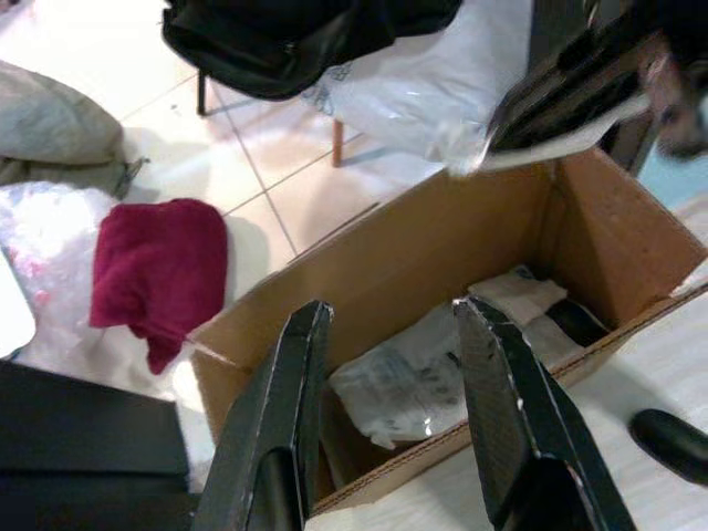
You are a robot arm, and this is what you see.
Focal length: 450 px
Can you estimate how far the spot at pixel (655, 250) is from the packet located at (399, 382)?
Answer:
34.2 centimetres
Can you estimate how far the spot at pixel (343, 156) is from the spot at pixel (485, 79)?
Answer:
44.1 centimetres
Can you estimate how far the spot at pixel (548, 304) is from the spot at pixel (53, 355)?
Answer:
86.6 centimetres
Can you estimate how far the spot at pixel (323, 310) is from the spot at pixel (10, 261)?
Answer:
96.4 centimetres
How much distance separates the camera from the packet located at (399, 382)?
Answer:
61.3 centimetres
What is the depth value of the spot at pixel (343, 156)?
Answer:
105.4 centimetres
